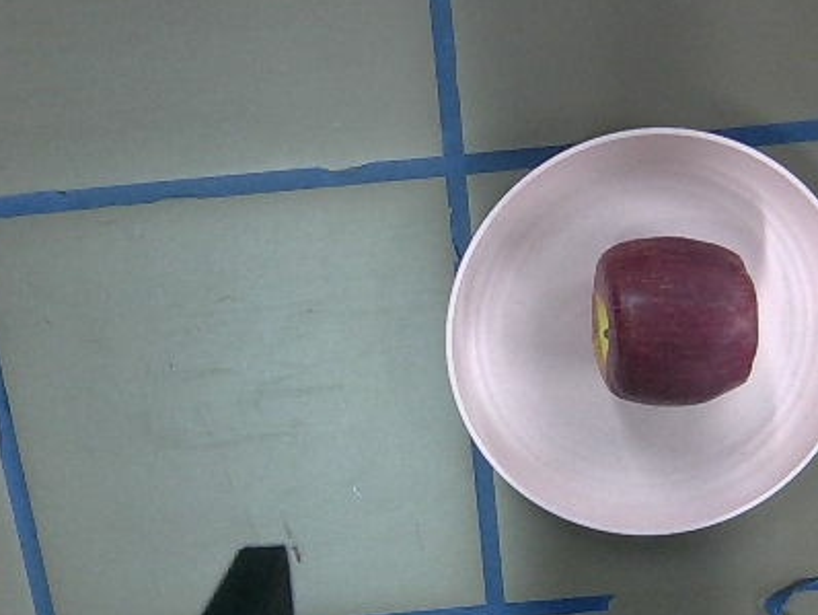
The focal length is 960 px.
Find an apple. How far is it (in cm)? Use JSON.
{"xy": [675, 323], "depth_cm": 39.8}
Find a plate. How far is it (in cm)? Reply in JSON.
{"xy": [527, 402], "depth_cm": 48.4}
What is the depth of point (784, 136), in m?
0.463
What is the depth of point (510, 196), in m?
0.437
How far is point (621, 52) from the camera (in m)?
0.453
